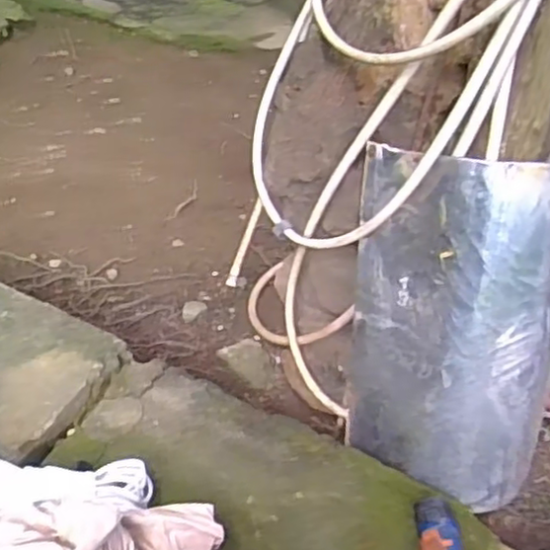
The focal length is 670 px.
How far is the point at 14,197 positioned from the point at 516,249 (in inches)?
50.46

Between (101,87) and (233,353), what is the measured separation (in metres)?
1.39

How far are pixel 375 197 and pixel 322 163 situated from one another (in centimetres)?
11.5

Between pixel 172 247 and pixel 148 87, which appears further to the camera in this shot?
pixel 148 87

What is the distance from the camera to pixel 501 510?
44.27 inches

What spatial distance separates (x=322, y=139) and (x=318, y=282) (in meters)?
0.26

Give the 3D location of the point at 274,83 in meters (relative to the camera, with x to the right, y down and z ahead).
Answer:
(-0.002, -0.326, 1.118)

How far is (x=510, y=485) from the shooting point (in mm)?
1111

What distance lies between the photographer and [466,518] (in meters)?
0.98

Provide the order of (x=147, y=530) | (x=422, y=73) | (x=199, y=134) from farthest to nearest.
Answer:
(x=199, y=134) > (x=422, y=73) > (x=147, y=530)

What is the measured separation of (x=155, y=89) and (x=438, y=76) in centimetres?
161.2

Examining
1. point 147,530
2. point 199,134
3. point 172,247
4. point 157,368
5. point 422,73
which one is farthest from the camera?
point 199,134

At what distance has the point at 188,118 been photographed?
90.07 inches

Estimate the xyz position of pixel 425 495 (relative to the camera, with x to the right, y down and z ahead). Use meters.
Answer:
(0.207, 0.305, 1.007)

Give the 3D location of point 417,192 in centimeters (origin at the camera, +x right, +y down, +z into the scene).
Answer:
(19.7, -11.9, 95.8)

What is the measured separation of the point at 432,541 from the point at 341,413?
27.6cm

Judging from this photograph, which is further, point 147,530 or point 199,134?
point 199,134

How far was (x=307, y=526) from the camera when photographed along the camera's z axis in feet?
3.13

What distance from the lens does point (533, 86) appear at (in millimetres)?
875

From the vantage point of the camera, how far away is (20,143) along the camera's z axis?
193.1 cm

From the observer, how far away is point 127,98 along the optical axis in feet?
7.51

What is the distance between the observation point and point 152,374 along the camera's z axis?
109.2 cm

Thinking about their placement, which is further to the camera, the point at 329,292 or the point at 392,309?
the point at 329,292
